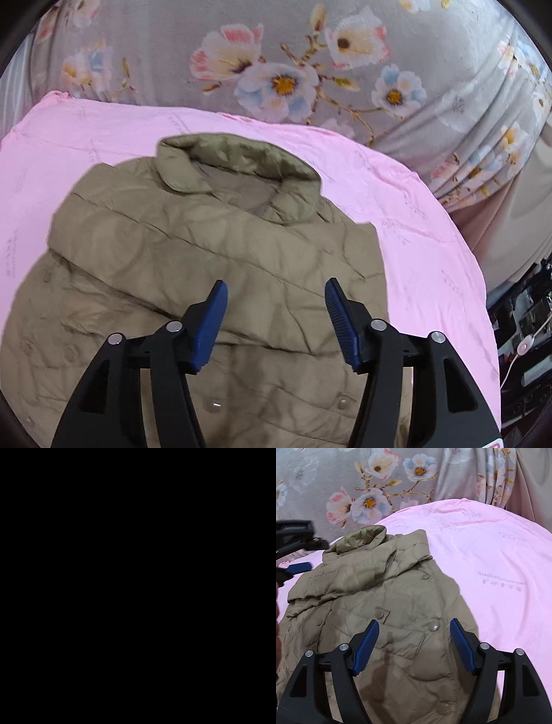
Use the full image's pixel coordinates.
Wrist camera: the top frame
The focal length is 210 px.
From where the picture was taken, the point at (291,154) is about 13.4 in away.
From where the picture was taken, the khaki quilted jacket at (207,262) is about 8.1 in away.
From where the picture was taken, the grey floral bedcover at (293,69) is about 16.8 in away.
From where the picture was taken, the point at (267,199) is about 13.2 in away.
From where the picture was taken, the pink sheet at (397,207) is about 19.8 in away.
